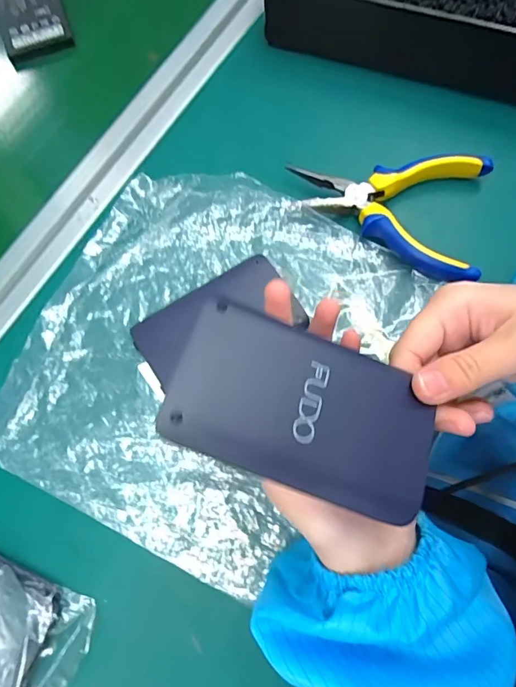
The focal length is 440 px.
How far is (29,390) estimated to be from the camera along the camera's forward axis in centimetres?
29.4

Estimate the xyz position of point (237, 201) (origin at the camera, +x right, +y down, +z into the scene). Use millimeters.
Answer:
(-16, -102, 341)

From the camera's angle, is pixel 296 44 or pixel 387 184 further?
pixel 296 44

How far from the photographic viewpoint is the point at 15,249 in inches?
13.77

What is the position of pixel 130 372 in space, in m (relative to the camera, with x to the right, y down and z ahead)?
(-0.090, 0.023, 0.303)

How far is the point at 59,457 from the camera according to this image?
0.280m

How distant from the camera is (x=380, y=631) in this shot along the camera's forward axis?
0.544 feet

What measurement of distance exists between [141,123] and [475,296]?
1.038 feet

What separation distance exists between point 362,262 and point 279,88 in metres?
0.165

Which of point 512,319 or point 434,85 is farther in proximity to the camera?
point 434,85

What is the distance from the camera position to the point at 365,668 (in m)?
0.173

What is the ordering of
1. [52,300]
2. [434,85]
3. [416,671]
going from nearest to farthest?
[416,671], [52,300], [434,85]

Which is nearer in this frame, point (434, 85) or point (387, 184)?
point (387, 184)

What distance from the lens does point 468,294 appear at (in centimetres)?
21.6

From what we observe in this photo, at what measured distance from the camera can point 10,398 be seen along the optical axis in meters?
0.293

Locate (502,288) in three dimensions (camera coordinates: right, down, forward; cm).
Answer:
(11.8, -2.4, 21.7)

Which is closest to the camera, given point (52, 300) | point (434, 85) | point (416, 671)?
point (416, 671)

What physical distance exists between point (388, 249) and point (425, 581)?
23.3cm

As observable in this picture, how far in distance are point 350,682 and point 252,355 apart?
146 millimetres

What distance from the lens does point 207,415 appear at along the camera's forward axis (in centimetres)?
17.5

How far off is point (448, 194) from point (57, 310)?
310 mm

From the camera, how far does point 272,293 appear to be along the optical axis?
23.7cm

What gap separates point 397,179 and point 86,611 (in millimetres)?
361
